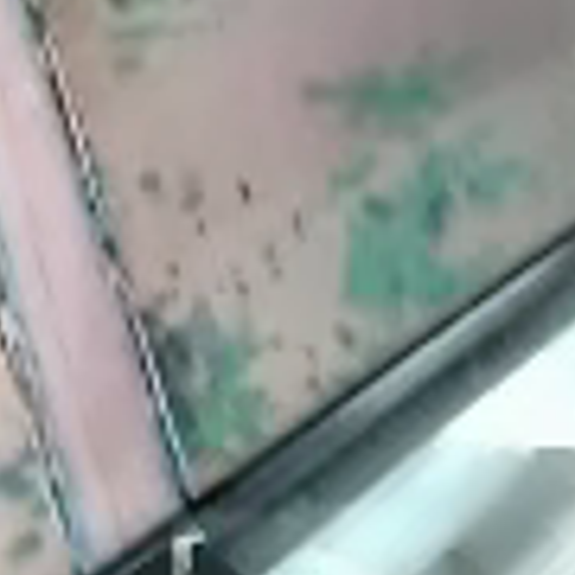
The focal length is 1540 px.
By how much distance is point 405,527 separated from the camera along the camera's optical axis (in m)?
0.57

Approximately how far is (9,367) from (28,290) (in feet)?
0.08

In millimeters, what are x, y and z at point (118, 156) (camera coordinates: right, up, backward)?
(-52, 40, -468)

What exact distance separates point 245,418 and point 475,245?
0.15 meters

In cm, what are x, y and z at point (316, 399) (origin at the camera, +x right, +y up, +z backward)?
(1.0, -4.0, -55.0)

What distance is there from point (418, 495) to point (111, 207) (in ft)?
0.60

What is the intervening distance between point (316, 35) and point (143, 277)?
0.12 metres

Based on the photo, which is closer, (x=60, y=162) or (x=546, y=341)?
(x=60, y=162)

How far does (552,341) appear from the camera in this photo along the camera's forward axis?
0.66 m

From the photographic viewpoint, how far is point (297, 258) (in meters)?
0.54

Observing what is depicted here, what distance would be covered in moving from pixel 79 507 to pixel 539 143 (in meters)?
0.29

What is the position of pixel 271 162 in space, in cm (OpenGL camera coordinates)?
(-0.6, 4.2, -52.4)

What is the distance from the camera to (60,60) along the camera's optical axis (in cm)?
44.8

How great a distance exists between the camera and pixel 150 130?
18.82 inches

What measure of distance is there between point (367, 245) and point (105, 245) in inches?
5.24

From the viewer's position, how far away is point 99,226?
46.3 cm

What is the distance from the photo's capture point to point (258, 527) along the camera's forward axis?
0.52 meters

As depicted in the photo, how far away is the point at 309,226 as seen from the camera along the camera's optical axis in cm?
54.2

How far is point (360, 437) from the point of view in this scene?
57.2 centimetres

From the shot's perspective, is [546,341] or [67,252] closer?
[67,252]
